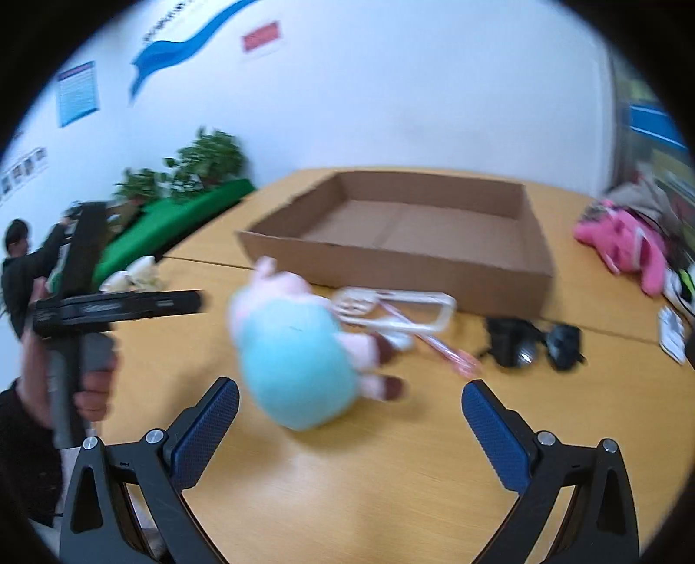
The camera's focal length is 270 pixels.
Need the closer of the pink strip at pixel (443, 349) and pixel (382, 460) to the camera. Pixel (382, 460).
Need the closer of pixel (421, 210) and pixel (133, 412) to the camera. Pixel (133, 412).
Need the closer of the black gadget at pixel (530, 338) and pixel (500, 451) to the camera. Pixel (500, 451).
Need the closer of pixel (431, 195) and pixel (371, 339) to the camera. Pixel (371, 339).
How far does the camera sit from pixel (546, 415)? ~17.4 cm.
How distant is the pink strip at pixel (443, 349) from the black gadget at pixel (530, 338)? ~9.0 cm.
